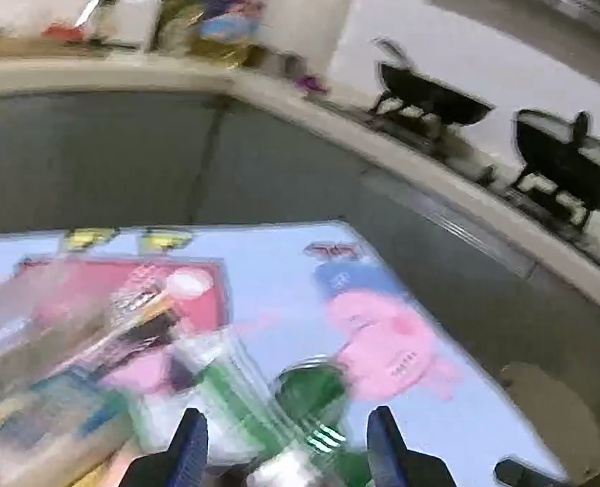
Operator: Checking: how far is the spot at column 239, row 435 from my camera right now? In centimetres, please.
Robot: 22.8
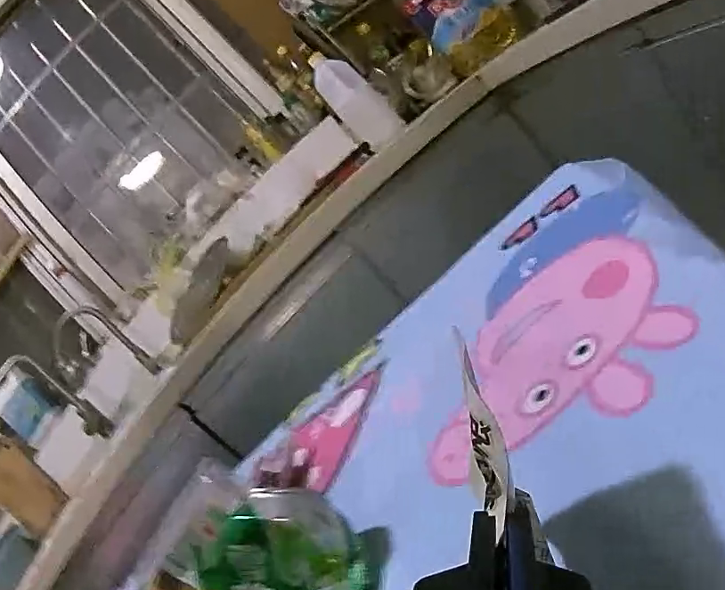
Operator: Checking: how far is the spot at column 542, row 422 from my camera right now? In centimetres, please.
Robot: 24.6
